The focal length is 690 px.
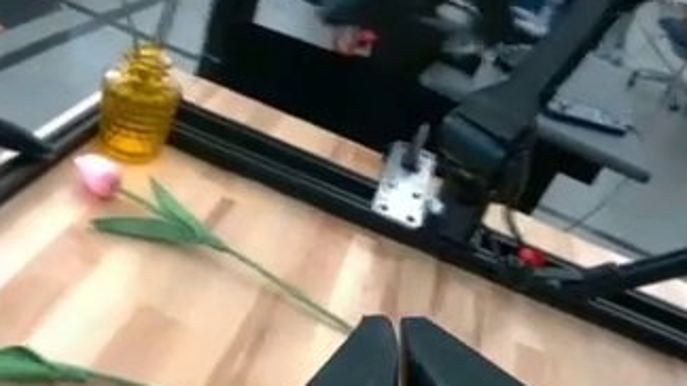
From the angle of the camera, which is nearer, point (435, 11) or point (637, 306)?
point (435, 11)

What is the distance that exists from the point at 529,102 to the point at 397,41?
14.99 inches

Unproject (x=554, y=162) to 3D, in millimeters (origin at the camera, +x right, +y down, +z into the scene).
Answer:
(303, -43, 995)

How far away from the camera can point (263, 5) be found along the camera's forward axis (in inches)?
60.56

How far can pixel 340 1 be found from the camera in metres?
0.464

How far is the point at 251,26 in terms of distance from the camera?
4.858 feet

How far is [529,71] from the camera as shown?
64.7 centimetres

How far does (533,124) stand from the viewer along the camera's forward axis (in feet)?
2.118

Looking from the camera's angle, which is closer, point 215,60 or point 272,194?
point 272,194

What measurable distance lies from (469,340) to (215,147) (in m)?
0.318

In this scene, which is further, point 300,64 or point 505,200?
point 300,64

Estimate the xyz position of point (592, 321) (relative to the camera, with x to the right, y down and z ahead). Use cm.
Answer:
(25.7, 13.3, 70.4)

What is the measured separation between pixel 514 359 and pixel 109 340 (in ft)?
1.137

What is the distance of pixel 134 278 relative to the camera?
52.6cm

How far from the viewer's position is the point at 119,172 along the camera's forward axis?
1.946ft

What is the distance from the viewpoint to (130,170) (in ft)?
2.116

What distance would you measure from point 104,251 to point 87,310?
2.73 inches

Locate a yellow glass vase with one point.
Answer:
(136, 107)
